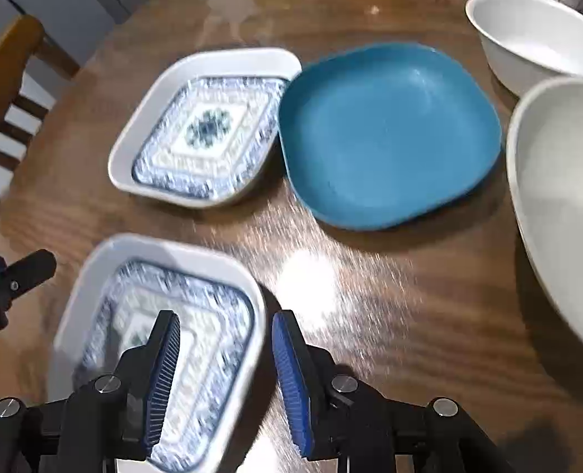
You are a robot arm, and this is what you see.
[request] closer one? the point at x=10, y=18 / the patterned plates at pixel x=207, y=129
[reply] Comparing the point at x=10, y=18 with the patterned plates at pixel x=207, y=129, the nearer to the camera is the patterned plates at pixel x=207, y=129.
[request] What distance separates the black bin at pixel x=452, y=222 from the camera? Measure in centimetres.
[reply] I can't answer that: there isn't a black bin in the photo.
